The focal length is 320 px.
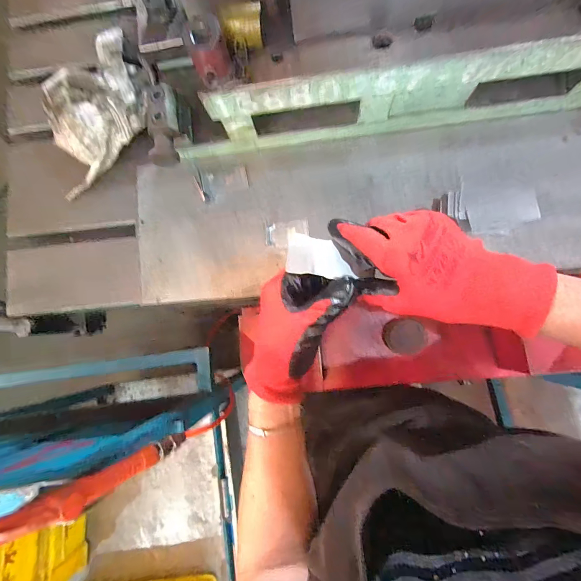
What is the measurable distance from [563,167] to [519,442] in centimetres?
41.1

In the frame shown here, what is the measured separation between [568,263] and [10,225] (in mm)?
834

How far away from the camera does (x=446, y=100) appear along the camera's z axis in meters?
0.411

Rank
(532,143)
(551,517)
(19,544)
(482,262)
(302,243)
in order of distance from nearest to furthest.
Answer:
(551,517) → (482,262) → (302,243) → (532,143) → (19,544)

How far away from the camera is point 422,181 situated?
0.456 m

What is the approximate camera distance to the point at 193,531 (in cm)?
66.9

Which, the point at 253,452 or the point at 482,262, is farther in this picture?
the point at 253,452

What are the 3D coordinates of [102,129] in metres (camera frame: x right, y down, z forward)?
(-0.277, -0.236, 0.472)

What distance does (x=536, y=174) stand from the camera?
445mm

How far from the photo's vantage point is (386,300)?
0.269 metres

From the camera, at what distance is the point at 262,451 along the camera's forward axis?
1.004 ft

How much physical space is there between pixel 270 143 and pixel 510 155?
340 mm

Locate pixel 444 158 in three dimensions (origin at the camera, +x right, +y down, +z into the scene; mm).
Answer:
(218, -187, 455)

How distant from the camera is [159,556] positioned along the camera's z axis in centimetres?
69.7

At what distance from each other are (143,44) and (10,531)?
54.7cm

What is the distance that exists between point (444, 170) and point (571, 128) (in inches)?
7.33

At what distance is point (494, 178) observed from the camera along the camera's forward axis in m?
0.442

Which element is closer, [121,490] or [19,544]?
[19,544]

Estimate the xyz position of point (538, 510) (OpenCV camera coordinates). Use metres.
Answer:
(0.142, 0.126, 0.184)

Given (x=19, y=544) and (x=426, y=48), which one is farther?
(x=19, y=544)

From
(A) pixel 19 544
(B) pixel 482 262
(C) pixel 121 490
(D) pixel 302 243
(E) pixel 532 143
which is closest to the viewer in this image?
(B) pixel 482 262

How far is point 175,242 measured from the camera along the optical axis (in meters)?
0.486

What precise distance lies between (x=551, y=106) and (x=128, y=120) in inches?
23.21
